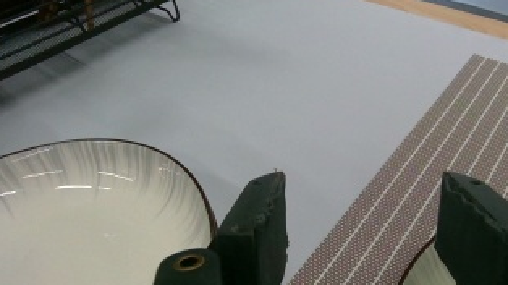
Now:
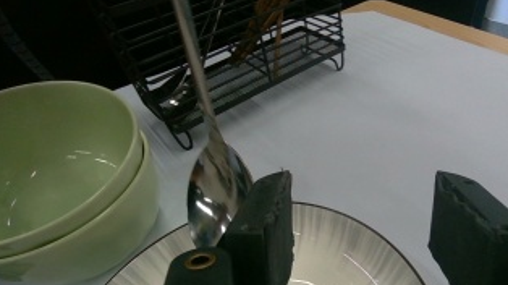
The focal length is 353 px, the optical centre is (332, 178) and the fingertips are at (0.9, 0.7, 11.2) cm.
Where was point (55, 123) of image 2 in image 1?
out of view
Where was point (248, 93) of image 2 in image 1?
[57, 46]
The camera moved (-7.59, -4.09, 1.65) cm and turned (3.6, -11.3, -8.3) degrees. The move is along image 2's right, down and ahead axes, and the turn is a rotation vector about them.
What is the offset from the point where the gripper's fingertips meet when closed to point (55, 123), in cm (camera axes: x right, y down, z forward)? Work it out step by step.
Match in image 1: out of view, so can't triangulate
Depth ≈ 24.6 cm
Right of the camera ≈ -19.5 cm
Down from the camera ≈ -3.9 cm
Offset = (right, down, depth) - fingertips = (-19.5, -3.9, 24.6) - (0.9, 0.7, 11.2) = (-20.4, -4.6, 13.4) cm
Between the fingers? no
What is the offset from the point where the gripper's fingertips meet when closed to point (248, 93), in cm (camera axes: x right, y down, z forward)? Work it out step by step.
Match in image 1: (57, 46)
Lens distortion: small
Without the rotation = (57, 46) rotated by (-3.6, 11.3, 8.3) degrees = (176, 56)
Disparity in x = 176 - 248 = -72 px
Pixels from centre = 176 - 332 = -156 px
Depth = (focal length × move right - pixels from centre × move ahead) / disparity = (353 × (-7.59) - (-156) × 1.65) / (-72) = (-2679.27 - (-257.4)) / (-72) = -2421.87 / (-72) = 33.6 cm
Right of the camera = (x - centre x) × depth / focal length = (248 - 332) × 33.6 / 353 = -8.0 cm
Down from the camera = (y - centre y) × depth / focal length = (93 - 178) × 33.6 / 353 = -8.1 cm
Offset = (right, down, depth) - fingertips = (-8.0, -8.1, 33.6) - (0.9, 0.7, 11.2) = (-8.9, -8.8, 22.4) cm
Between the fingers? no
